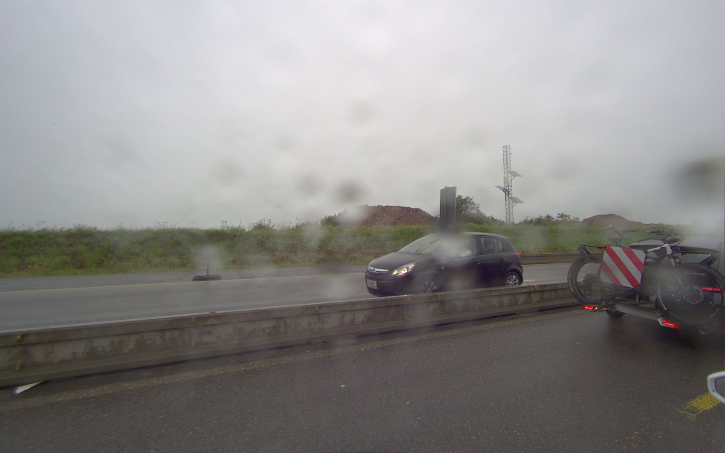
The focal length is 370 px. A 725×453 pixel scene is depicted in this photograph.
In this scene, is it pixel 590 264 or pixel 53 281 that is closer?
pixel 590 264

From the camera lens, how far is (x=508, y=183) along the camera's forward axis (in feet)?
153

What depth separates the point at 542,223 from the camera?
17.3 ft

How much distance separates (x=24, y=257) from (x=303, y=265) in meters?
10.8

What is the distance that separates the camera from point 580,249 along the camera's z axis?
509cm

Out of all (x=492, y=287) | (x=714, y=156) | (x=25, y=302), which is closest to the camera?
(x=714, y=156)

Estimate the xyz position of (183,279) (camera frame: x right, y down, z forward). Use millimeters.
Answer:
(-5082, 1361, 10379)

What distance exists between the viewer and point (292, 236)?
72.8ft

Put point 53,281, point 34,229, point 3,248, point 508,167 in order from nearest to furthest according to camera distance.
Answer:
1. point 53,281
2. point 3,248
3. point 34,229
4. point 508,167

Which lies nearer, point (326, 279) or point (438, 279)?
point (438, 279)

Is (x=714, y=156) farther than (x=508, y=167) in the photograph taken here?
No

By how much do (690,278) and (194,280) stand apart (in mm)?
10301

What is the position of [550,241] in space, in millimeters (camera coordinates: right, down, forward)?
(2616, 159, 5242)

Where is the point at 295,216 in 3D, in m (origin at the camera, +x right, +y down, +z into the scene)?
(-4.75, -0.83, 25.42)

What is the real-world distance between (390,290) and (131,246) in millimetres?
14400

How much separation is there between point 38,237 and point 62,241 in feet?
3.10

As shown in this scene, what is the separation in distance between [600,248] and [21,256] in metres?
20.0

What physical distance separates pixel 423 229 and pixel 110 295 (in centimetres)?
2103

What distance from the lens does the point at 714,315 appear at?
4.49m

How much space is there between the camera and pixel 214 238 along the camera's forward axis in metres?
19.7

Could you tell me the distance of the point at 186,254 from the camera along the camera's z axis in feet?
58.2

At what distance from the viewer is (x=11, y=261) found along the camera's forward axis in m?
14.6

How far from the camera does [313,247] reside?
2138cm
